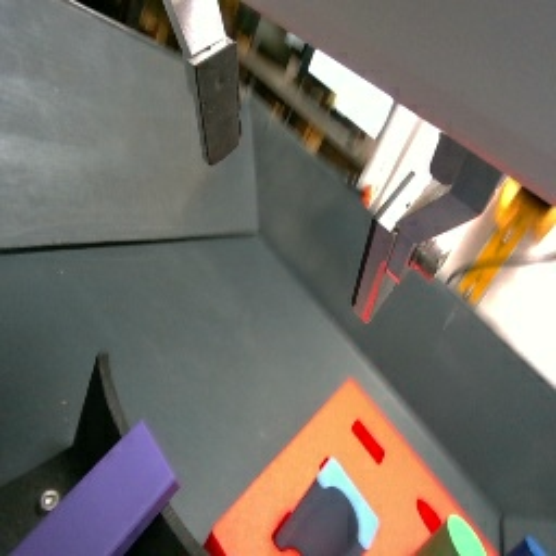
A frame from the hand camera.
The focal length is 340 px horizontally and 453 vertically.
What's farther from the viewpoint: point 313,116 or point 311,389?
Between point 311,389 and point 313,116, the one that lies farther from the camera is point 313,116.

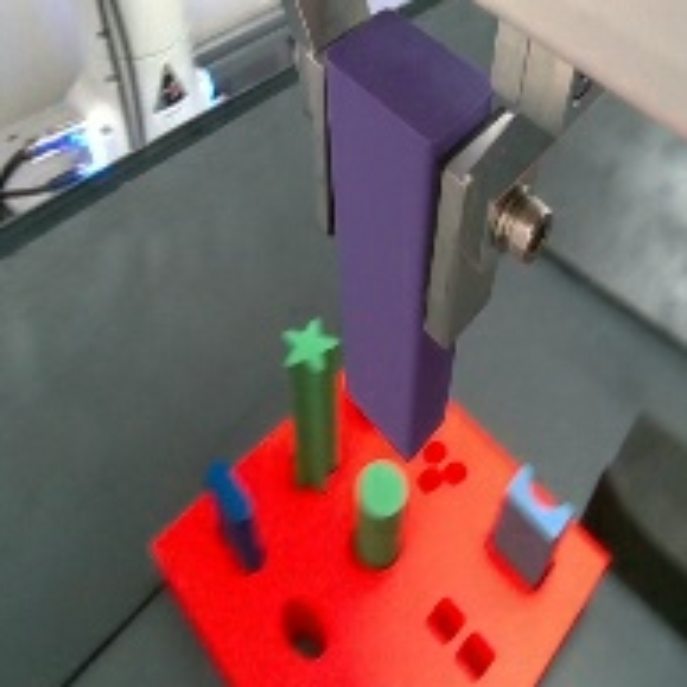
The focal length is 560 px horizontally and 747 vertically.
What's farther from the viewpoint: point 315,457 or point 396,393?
Between point 396,393 and point 315,457, the one that lies farther from the camera is point 315,457.

